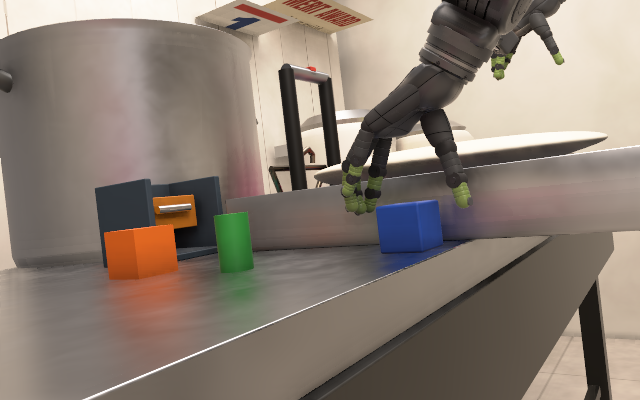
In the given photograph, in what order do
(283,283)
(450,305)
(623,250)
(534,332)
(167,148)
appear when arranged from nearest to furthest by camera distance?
(283,283) → (450,305) → (534,332) → (167,148) → (623,250)

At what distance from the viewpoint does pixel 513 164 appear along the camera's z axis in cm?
54.4

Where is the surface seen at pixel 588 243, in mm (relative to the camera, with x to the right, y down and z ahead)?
(634, 103, 1224)

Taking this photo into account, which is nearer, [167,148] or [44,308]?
[44,308]

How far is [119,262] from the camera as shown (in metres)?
0.586

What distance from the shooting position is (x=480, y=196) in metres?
0.565

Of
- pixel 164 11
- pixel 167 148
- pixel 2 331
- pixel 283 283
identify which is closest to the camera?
pixel 2 331

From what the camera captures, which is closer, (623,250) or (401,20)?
(623,250)

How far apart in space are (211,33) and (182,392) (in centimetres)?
89.9

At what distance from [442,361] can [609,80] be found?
274.5cm

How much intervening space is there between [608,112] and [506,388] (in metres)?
2.560

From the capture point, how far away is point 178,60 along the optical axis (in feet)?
3.155

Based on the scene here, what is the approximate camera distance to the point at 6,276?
0.825m

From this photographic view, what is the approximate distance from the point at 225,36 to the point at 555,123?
233.1 centimetres

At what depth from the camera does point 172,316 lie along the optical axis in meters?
0.336

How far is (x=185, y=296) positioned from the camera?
1.351 ft

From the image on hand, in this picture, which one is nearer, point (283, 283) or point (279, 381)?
point (279, 381)

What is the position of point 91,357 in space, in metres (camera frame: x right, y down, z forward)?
(-0.112, 0.078, 0.255)

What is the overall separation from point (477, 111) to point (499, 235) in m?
2.687

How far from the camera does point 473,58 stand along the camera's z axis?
48.3 cm

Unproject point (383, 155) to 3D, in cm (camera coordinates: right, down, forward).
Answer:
(7.1, -5.0, 57.8)

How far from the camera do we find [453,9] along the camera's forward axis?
1.580 feet

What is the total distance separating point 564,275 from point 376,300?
0.691 m
